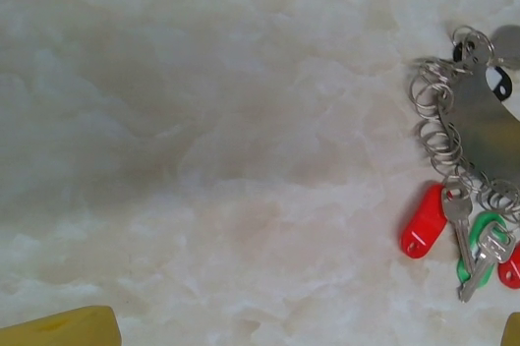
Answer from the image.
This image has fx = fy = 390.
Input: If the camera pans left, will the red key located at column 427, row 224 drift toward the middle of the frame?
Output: no
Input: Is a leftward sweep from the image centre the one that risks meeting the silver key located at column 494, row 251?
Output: no
